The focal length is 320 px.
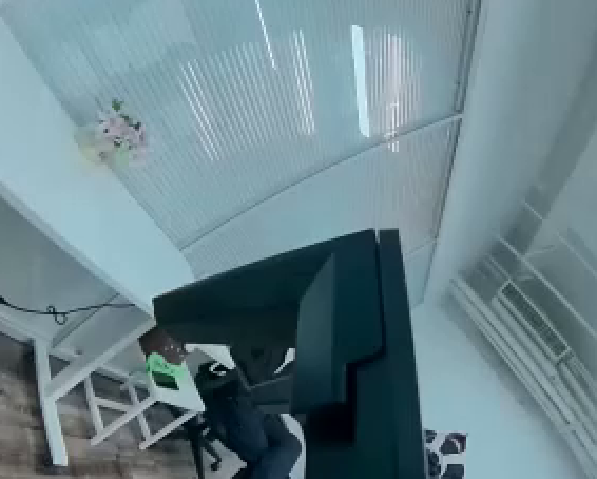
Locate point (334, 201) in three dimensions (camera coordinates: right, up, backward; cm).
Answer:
(17.3, 19.2, -163.0)

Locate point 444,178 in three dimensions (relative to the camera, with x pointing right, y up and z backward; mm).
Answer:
(866, 415, -1888)

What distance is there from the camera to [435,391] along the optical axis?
2.543 metres

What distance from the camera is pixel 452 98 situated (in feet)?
4.924

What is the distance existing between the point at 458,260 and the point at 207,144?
2413mm

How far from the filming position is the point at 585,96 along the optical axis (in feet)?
5.504

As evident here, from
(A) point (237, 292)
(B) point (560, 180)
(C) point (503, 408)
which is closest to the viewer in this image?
(A) point (237, 292)

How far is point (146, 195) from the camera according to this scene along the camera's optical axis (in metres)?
1.197

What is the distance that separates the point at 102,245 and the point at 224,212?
2.559 feet

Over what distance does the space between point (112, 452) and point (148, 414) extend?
1.388 feet

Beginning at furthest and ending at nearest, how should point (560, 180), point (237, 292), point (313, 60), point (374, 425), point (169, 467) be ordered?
point (560, 180) → point (169, 467) → point (313, 60) → point (237, 292) → point (374, 425)

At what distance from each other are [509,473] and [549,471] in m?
0.457

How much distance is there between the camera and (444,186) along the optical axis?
1949 millimetres

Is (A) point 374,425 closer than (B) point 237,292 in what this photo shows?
Yes

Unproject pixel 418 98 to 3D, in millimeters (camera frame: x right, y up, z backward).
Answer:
(516, 676, -1432)

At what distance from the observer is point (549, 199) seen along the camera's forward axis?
2.229 metres

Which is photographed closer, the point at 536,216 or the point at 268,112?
the point at 268,112

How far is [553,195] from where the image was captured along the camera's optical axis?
7.149ft

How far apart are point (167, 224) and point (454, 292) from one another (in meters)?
2.683

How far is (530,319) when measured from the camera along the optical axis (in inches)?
87.52

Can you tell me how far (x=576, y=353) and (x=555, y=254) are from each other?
100.5 centimetres

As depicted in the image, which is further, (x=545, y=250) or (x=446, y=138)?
(x=545, y=250)

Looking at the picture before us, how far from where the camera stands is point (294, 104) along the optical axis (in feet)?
4.065
